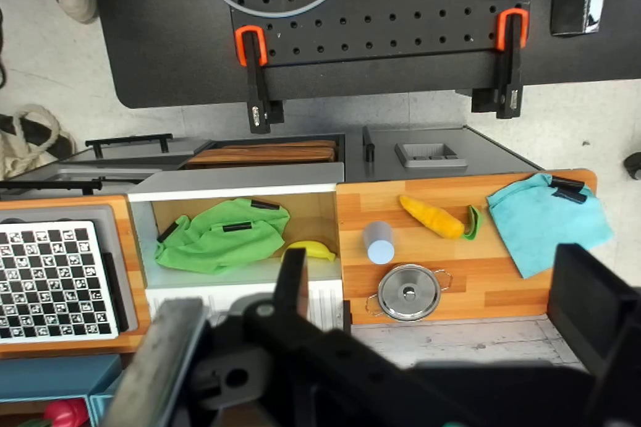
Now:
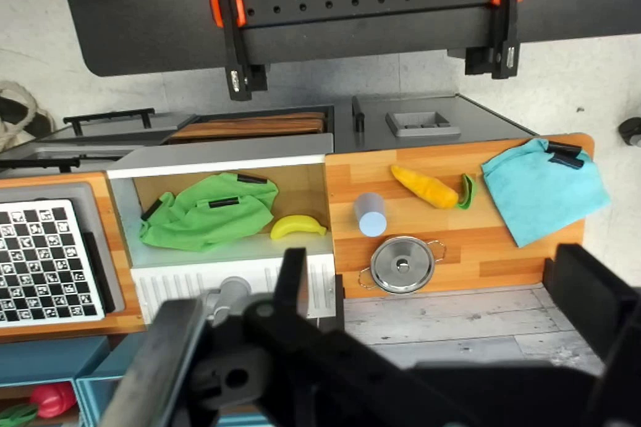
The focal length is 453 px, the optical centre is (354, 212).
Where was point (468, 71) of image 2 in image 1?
[474, 109]
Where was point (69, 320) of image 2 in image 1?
[84, 338]
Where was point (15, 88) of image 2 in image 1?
[40, 111]
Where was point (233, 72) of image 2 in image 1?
[254, 108]
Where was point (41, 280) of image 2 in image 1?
[60, 297]
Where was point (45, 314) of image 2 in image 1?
[61, 331]
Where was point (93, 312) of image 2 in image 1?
[108, 330]
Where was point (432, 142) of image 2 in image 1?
[440, 174]
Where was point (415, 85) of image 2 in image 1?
[424, 116]
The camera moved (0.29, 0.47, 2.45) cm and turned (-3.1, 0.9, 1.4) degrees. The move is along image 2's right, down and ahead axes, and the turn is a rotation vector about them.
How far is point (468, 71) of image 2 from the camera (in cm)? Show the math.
In image 1: (474, 109)
Lens distortion: small
Corrected for the turn = (474, 109) rotated by (3.1, -0.9, -1.4) degrees = (465, 80)
Disparity in y = 80 − 71 = 9 px, too small to triangulate
Estimated depth ≈ 53.7 cm
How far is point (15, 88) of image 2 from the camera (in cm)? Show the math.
In image 1: (40, 111)
Lens distortion: small
Corrected for the turn = (40, 111) rotated by (3.1, -0.9, -1.4) degrees = (22, 92)
Disparity in x = 22 − 15 = 7 px, too small to triangulate
Estimated depth ≈ 121.4 cm
